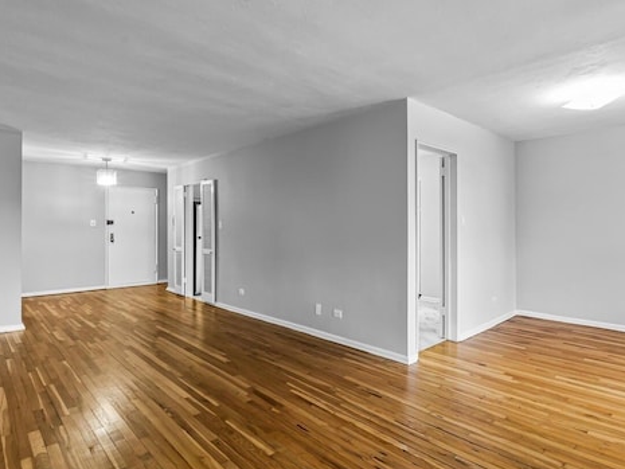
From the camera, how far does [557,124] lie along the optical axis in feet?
14.7

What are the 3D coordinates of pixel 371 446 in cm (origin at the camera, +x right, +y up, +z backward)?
(38, -132, -234)

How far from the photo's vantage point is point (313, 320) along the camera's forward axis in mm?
4833

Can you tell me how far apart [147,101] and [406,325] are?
3411mm

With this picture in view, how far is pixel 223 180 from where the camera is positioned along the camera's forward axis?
6.67 metres

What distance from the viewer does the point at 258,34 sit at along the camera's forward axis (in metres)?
2.50

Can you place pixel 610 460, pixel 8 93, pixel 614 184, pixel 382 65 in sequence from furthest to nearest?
1. pixel 614 184
2. pixel 8 93
3. pixel 382 65
4. pixel 610 460

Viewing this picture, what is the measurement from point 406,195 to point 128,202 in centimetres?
729

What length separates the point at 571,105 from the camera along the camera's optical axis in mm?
3656

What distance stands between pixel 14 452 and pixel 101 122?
3.61 m

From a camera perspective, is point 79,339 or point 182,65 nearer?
point 182,65

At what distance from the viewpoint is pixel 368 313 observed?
410 cm

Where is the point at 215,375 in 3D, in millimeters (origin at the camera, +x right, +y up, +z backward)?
(-867, -1300, -3621)

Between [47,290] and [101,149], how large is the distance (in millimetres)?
3496

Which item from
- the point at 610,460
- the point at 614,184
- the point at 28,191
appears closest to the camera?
the point at 610,460

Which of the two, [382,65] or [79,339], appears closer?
[382,65]

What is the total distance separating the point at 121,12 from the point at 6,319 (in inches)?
192

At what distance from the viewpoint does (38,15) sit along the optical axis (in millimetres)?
2362

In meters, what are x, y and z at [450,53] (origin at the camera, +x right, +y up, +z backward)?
(1.01, 1.31, -2.66)

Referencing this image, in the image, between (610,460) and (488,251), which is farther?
(488,251)

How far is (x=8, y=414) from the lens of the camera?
302 centimetres

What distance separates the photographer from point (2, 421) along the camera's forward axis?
2.92 m

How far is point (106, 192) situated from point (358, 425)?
26.3 feet
